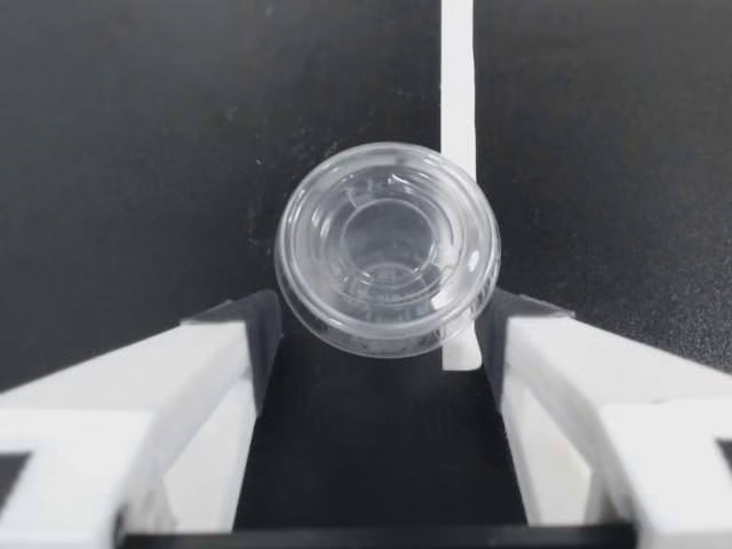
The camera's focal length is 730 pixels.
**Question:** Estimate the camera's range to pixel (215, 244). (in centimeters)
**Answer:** Pixel (215, 244) sits about 17.5 cm away.

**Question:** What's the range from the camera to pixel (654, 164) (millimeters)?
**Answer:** Roughly 182 mm.

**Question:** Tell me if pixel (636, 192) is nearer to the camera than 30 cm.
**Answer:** Yes

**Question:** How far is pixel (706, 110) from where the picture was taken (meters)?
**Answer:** I'd estimate 0.188 m.

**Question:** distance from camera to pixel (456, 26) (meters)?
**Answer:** Around 0.199 m.

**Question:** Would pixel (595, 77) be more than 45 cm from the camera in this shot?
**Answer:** No

